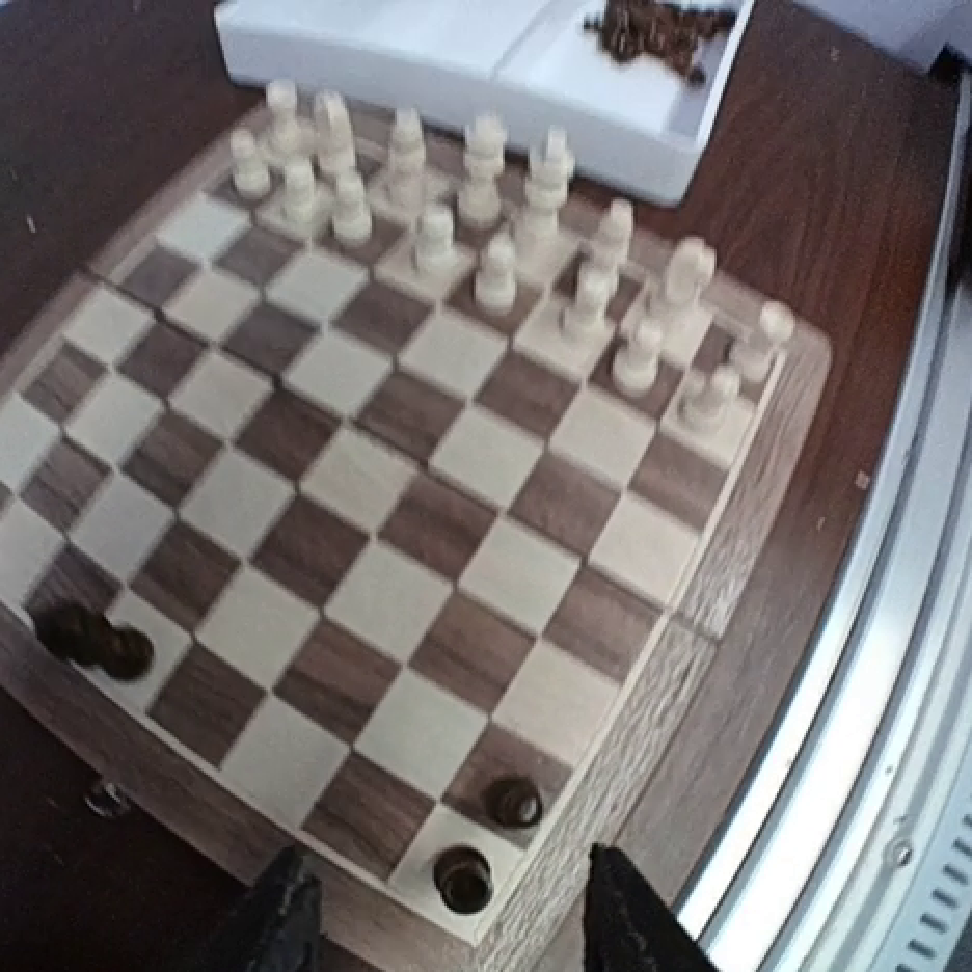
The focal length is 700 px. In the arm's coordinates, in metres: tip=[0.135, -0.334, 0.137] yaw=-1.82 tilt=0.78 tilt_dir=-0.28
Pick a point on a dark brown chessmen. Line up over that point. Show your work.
Dark brown chessmen: pixel (462, 877)
Going straight down, the gripper lands at: (441, 826)
Offset right in the image ≈ 0.007 m
Offset up in the image ≈ -0.014 m
Image right, in the arm's axes = (cos(yaw), sin(yaw)) = (cos(-1.82), sin(-1.82)) = (-0.247, -0.969)
Image up, in the arm's axes = (-sin(yaw), cos(yaw)) = (0.969, -0.247)
Move = offset right * image right + offset up * image up = 0.007 * (-0.247, -0.969) + (-0.014) * (0.969, -0.247) = (-0.015, -0.003) m
Goal = tip + move = (0.135, -0.334) + (-0.015, -0.003) = (0.120, -0.337) m
Distance to move = sqrt((-0.015)^2 + (-0.003)^2) = 0.015 m
Lined up to begin with (within 0.02 m)? 0.015 < 0.02, so yes
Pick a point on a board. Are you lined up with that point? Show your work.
Board: pixel (420, 565)
Going straight down, the gripper lands at: (441, 826)
Offset right in the image ≈ -0.007 m
Offset up in the image ≈ 0.081 m
Image right, in the arm's axes = (cos(yaw), sin(yaw)) = (cos(-1.82), sin(-1.82)) = (-0.247, -0.969)
Image up, in the arm's axes = (-sin(yaw), cos(yaw)) = (0.969, -0.247)
Move = offset right * image right + offset up * image up = -0.007 * (-0.247, -0.969) + 0.081 * (0.969, -0.247) = (0.080, -0.013) m
Goal = tip + move = (0.135, -0.334) + (0.080, -0.013) = (0.215, -0.347) m
Distance to move = sqrt(0.080^2 + (-0.013)^2) = 0.081 m
Lined up (within 0.02 m)? 0.081 >= 0.02, so no
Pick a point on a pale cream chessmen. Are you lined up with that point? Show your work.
Pale cream chessmen: pixel (250, 167)
Going straight down, the gripper lands at: (441, 826)
Offset right in the image ≈ -0.084 m
Offset up in the image ≈ 0.249 m
Image right, in the arm's axes = (cos(yaw), sin(yaw)) = (cos(-1.82), sin(-1.82)) = (-0.247, -0.969)
Image up, in the arm's axes = (-sin(yaw), cos(yaw)) = (0.969, -0.247)
Move = offset right * image right + offset up * image up = -0.084 * (-0.247, -0.969) + 0.249 * (0.969, -0.247) = (0.262, 0.020) m
Goal = tip + move = (0.135, -0.334) + (0.262, 0.020) = (0.397, -0.314) m
Distance to move = sqrt(0.262^2 + 0.020^2) = 0.263 m
Lined up (within 0.02 m)? 0.263 >= 0.02, so no
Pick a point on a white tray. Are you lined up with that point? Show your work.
White tray: pixel (277, 42)
Going straight down, the gripper lands at: (441, 826)
Offset right in the image ≈ -0.091 m
Offset up in the image ≈ 0.356 m
Image right, in the arm's axes = (cos(yaw), sin(yaw)) = (cos(-1.82), sin(-1.82)) = (-0.247, -0.969)
Image up, in the arm's axes = (-sin(yaw), cos(yaw)) = (0.969, -0.247)
Move = offset right * image right + offset up * image up = -0.091 * (-0.247, -0.969) + 0.356 * (0.969, -0.247) = (0.367, 0.000) m
Goal = tip + move = (0.135, -0.334) + (0.367, 0.000) = (0.502, -0.334) m
Distance to move = sqrt(0.367^2 + 0.000^2) = 0.367 m
Lined up (within 0.02 m)? 0.367 >= 0.02, so no
